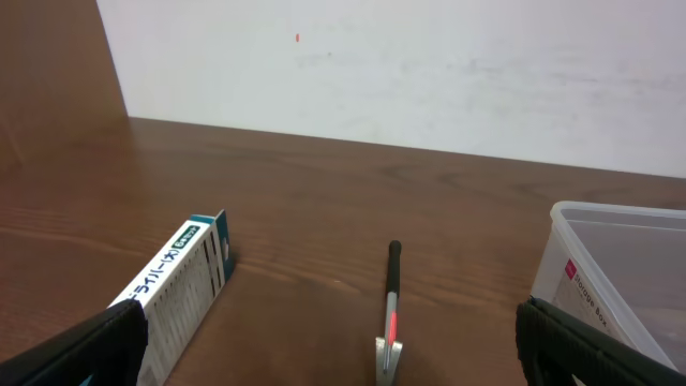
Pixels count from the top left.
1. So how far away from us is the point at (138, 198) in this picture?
44.2 centimeters.
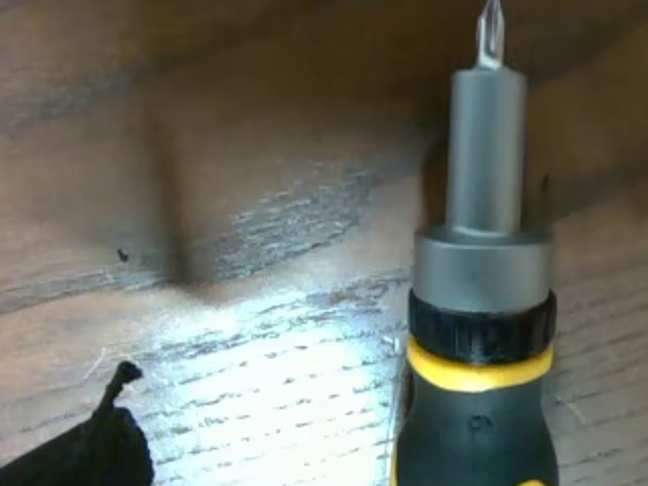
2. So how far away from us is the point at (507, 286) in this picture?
9.9 centimeters.
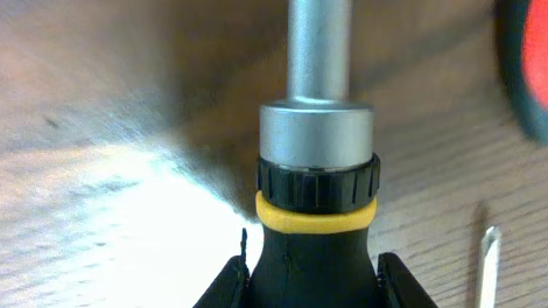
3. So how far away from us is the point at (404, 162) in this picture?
10.8 centimeters.
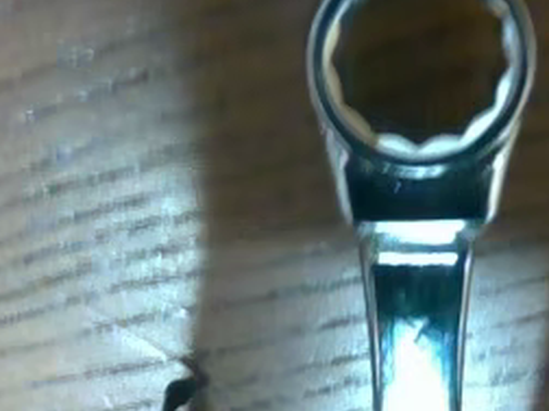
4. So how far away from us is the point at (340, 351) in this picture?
8.4 centimeters.
